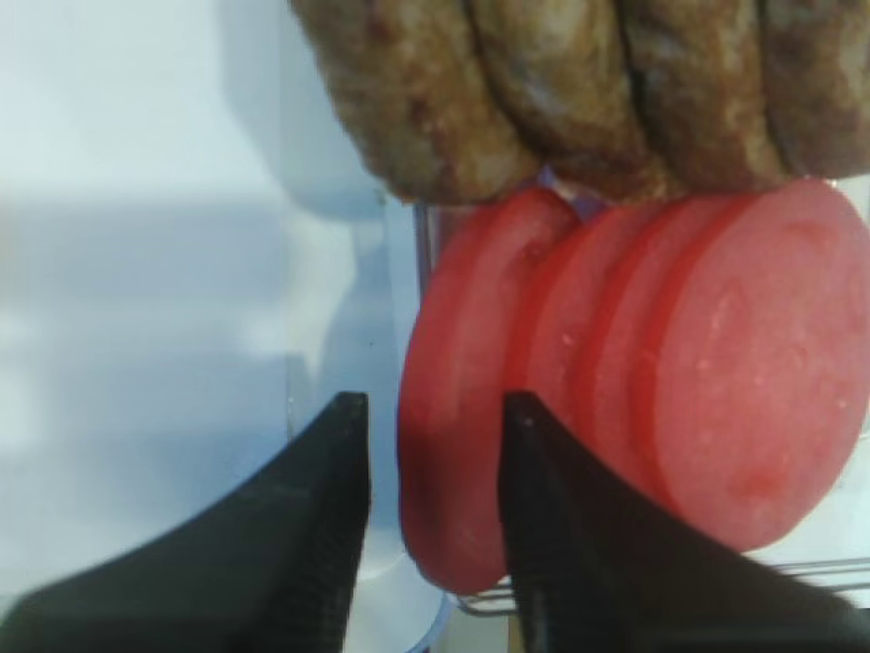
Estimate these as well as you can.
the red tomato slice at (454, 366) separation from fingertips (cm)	2.0
